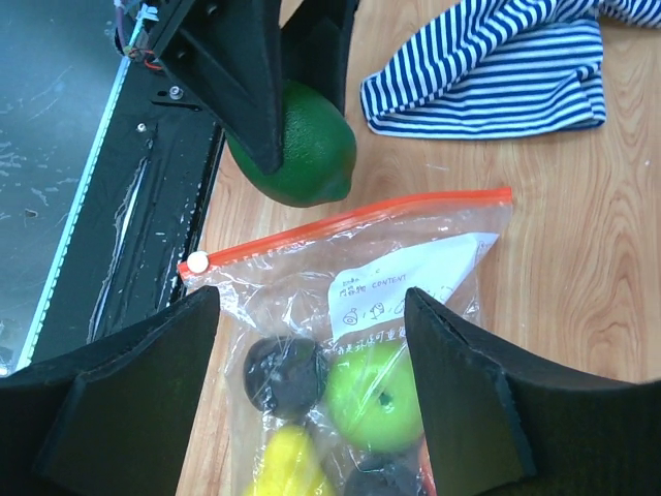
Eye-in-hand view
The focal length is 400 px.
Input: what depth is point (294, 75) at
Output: Point (294, 75) has a depth from the camera of 10.1 in.
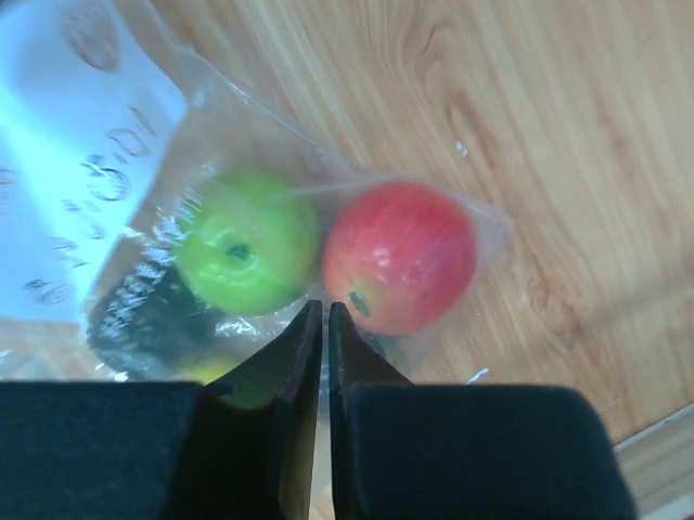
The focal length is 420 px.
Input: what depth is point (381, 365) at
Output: Point (381, 365) has a depth from the camera of 3.5 in.
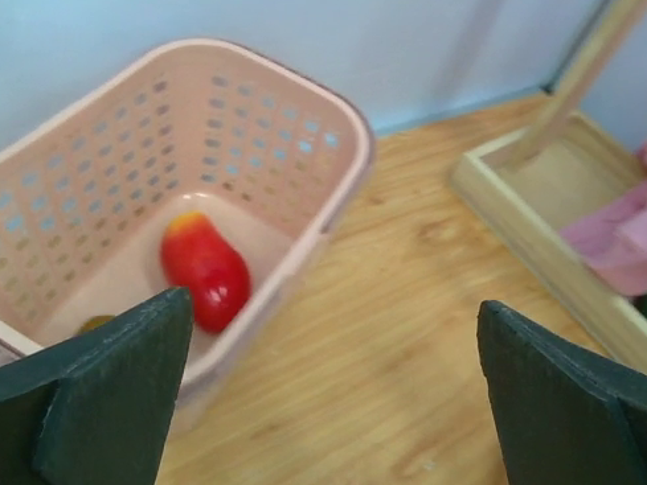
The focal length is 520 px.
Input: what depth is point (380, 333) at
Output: Point (380, 333) has a depth from the camera of 19.6 in.
